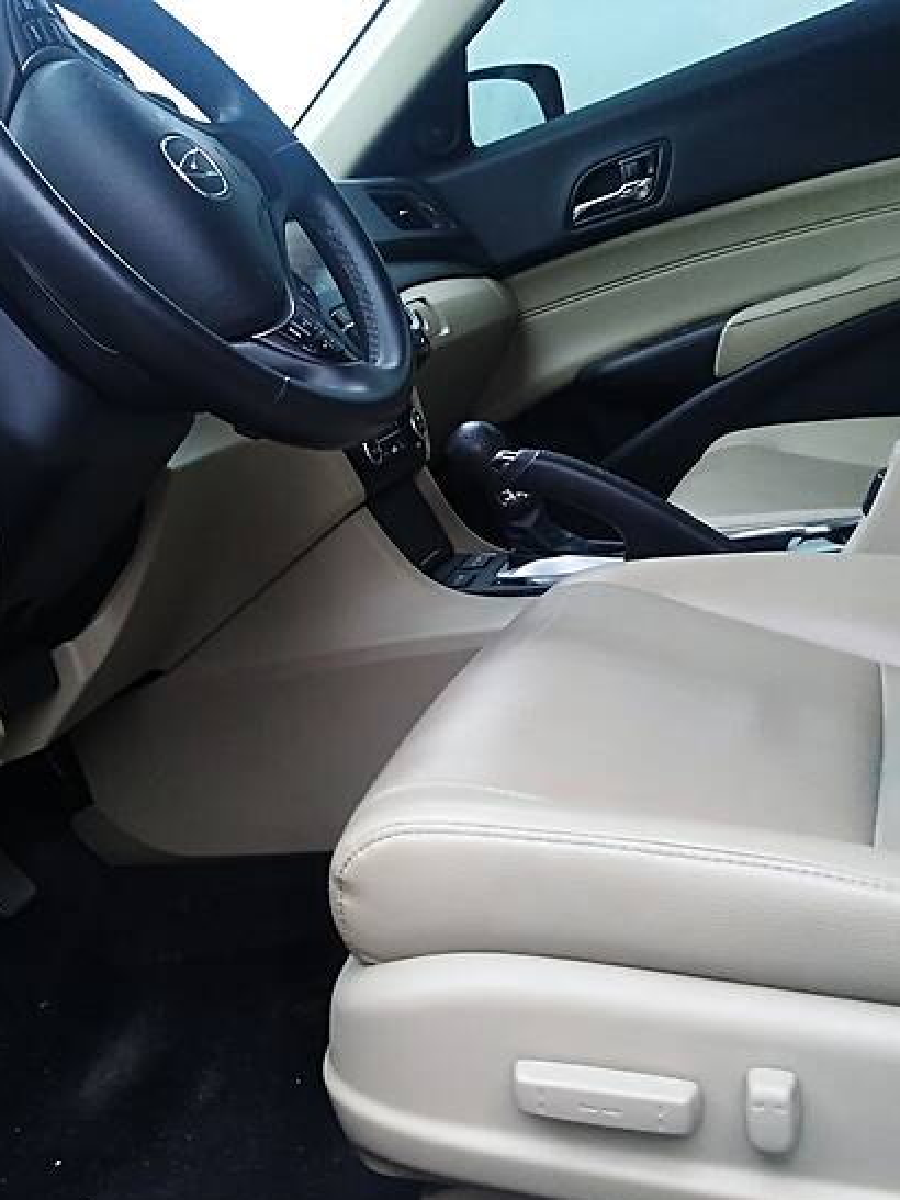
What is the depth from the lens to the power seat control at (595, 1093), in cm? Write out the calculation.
Edges: (512, 1085), (700, 1111)
Real size parallel to the image plane ≈ 7.8 cm
Apparent size = √((700 − 512)² + (1111 − 1085)²) = 190 px
Focal length ≈ 1320 px
Distance from the camera = focal length × real size / apparent size = 1320 × 7.8 / 190 = 54.2 cm
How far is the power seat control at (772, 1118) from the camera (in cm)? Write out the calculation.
Edges: (773, 1067), (773, 1158)
Real size parallel to the image plane ≈ 3.5 cm
Apparent size = 1158 − 1067 = 91 px
Distance from the camera = focal length × real size / apparent size = 1320 × 3.5 / 91 = 50.8 cm
